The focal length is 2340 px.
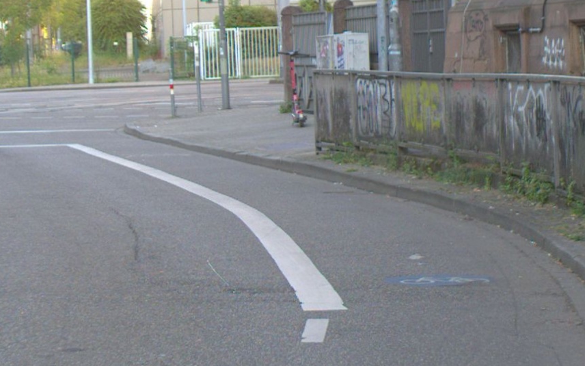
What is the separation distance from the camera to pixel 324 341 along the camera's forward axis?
12383 millimetres

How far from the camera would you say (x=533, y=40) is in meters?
30.2

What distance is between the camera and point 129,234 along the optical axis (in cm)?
1983

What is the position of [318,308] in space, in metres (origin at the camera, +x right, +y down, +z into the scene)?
(0.15, 0.73, 13.83)

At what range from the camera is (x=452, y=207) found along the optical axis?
21765 millimetres

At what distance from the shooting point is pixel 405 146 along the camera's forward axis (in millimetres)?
25598

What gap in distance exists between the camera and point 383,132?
26912 mm

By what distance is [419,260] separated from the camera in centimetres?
1674

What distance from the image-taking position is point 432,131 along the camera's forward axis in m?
24.7

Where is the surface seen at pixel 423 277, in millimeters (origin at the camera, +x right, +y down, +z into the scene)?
(864, 617, 15584)

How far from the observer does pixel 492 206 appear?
20.4m
